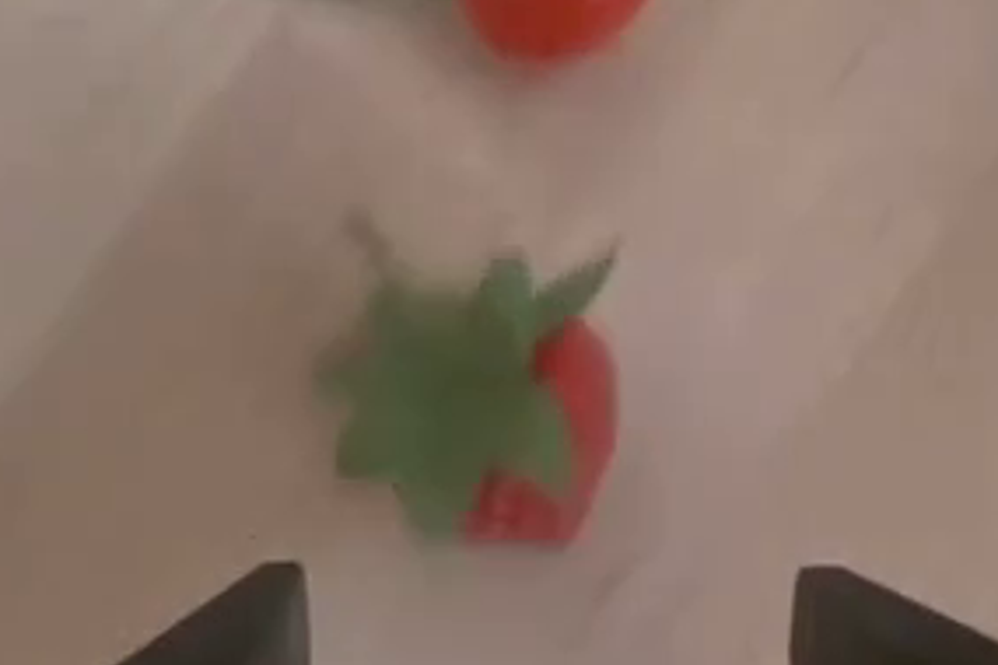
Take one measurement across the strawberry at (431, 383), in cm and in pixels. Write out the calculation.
Physical span: about 4.0 cm
Edges: (327, 369), (615, 410)
Span in the image = sqrt((615 - 327)^2 + (410 - 369)^2) = 291 px
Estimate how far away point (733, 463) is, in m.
0.172
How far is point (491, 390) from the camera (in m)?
0.139
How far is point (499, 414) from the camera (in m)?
0.138
